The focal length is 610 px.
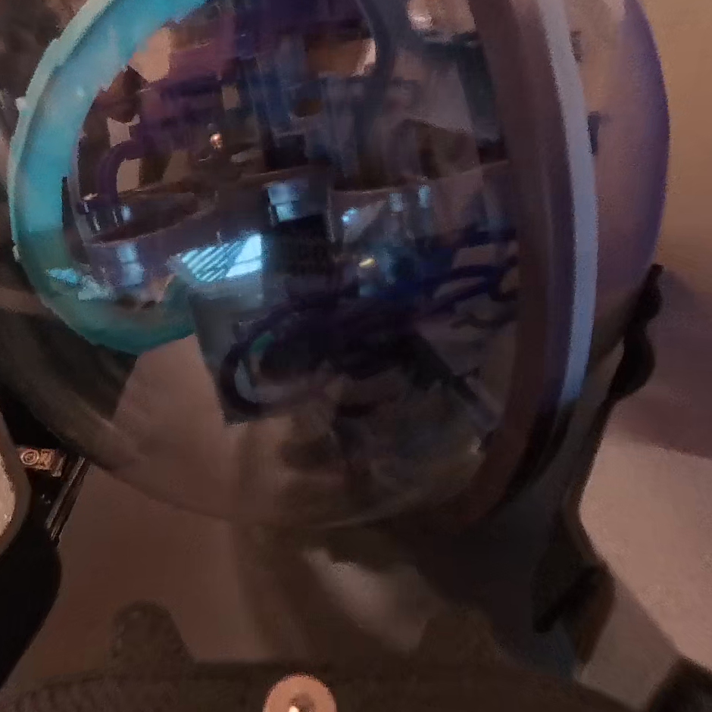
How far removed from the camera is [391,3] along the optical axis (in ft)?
0.258

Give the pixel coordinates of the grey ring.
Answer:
(500, 39)

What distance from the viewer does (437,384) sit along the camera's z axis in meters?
0.095

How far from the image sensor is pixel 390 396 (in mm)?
97

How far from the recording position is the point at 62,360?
0.330 ft

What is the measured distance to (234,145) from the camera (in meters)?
0.085

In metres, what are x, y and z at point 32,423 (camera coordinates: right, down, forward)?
(-0.169, 0.031, 0.306)

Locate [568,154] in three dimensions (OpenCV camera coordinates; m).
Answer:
(0.025, -0.025, 0.073)

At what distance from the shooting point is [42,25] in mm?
86

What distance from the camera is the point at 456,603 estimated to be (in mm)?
164

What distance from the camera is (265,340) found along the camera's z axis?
93 mm
